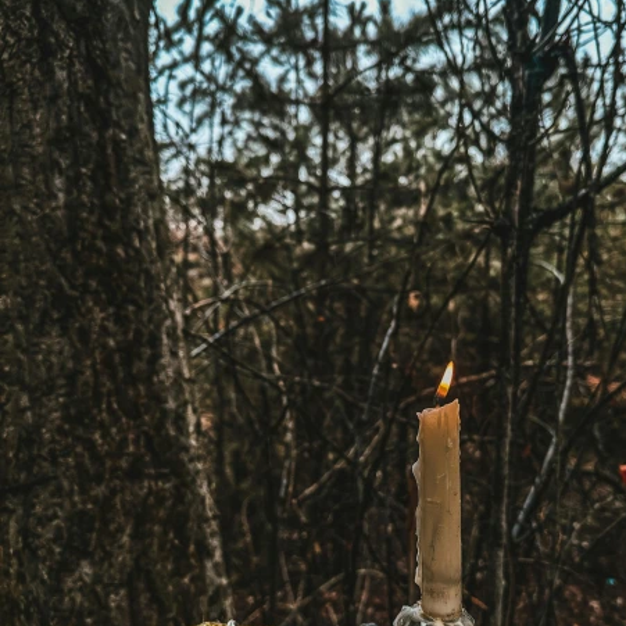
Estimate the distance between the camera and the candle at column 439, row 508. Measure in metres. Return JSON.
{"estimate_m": 0.370}

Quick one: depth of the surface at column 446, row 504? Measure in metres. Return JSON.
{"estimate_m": 0.369}

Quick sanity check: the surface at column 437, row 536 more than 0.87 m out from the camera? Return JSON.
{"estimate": false}

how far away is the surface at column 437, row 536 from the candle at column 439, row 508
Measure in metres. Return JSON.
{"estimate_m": 0.014}

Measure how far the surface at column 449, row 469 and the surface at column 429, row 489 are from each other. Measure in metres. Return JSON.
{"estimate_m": 0.014}

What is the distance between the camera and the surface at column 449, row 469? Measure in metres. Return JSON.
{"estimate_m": 0.368}

